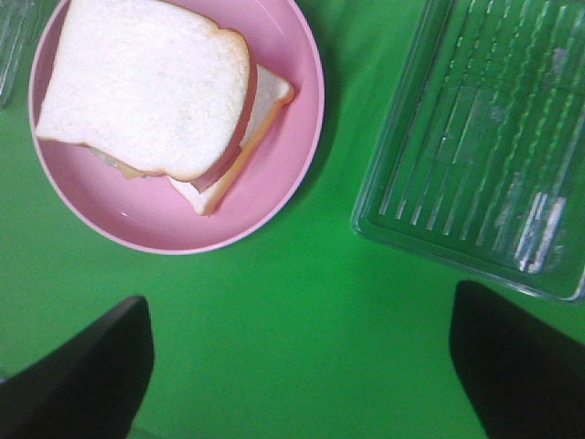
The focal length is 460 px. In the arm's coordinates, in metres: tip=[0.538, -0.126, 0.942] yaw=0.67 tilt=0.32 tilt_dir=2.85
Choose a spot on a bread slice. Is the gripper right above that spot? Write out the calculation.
Bread slice: at (153, 84)
Spot straight below the gripper: (340, 219)
Offset right in the picture ≈ -0.114 m
Offset up in the picture ≈ 0.086 m
Picture right, in the arm's axes = (cos(yaw), sin(yaw)) = (cos(0.67), sin(0.67)) = (0.784, 0.621)
Picture up, in the arm's axes = (-sin(yaw), cos(yaw)) = (-0.621, 0.784)
Move = offset right · picture right + offset up · picture up = -0.114 · (0.784, 0.621) + 0.086 · (-0.621, 0.784) = (-0.143, -0.003) m
New position = tip + move = (0.538, -0.126) + (-0.143, -0.003) = (0.395, -0.129) m
Length of the move = √((-0.143)² + (-0.003)²) = 0.143 m
Lined up (within 0.02 m)? 0.143 ≥ 0.02, so no
